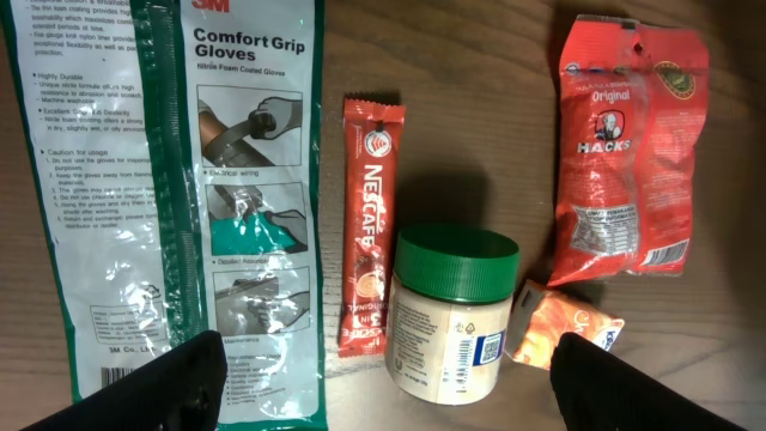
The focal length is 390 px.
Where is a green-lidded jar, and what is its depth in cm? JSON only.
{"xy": [456, 263], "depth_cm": 18.2}
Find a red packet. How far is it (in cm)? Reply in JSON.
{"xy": [374, 120], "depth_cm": 21.0}
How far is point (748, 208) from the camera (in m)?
0.303
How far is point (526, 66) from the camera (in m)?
0.231
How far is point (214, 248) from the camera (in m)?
0.202
